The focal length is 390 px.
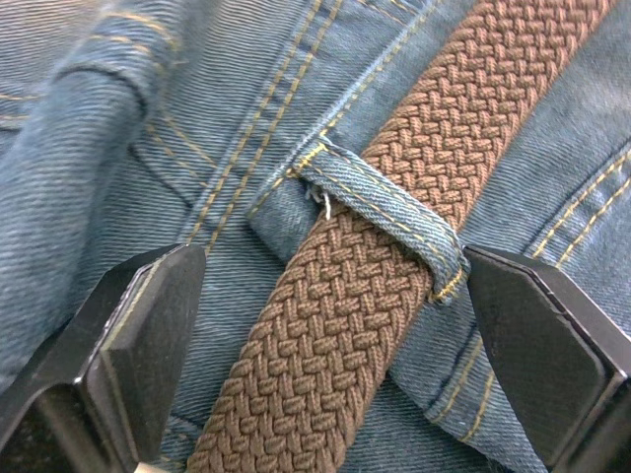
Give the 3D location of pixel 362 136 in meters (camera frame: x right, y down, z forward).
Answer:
(0.013, -0.028, 0.110)

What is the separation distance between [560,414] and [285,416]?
0.052m

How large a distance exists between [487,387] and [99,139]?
0.345ft

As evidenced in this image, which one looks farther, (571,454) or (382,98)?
(382,98)

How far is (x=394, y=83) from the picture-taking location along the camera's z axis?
122mm

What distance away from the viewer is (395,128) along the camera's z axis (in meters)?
0.102

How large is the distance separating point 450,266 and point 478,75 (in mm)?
54

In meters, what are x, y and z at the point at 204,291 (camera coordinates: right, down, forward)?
(-0.029, 0.014, 0.101)

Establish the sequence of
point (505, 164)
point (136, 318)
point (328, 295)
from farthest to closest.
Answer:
point (505, 164), point (328, 295), point (136, 318)

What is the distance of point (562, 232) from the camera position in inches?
4.36

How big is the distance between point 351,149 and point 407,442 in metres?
0.080

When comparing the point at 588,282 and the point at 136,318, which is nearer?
the point at 136,318

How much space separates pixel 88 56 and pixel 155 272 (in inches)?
1.80

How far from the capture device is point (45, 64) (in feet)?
0.351

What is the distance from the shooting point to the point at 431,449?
10.1cm

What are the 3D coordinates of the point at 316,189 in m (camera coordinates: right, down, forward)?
(0.000, -0.012, 0.098)

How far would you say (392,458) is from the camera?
0.100 meters

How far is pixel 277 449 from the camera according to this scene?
0.081 meters

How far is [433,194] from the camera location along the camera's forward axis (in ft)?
0.316

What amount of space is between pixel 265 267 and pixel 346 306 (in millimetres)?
32

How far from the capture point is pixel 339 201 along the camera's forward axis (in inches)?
3.74

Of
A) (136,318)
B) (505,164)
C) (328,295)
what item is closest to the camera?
(136,318)

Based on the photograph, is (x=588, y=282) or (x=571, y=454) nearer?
(x=571, y=454)
